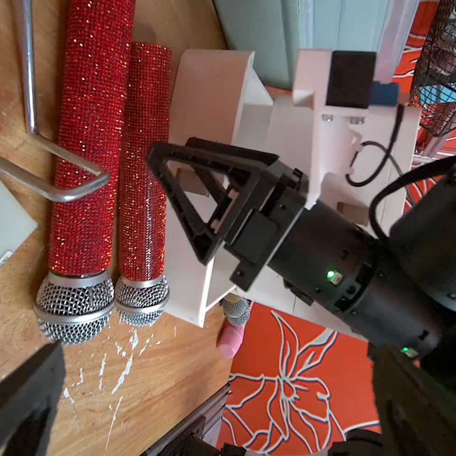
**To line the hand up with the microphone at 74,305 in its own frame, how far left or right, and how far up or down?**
8.8 centimeters to the left, 6.4 centimeters down

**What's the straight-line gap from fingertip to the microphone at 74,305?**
Around 13.4 centimeters

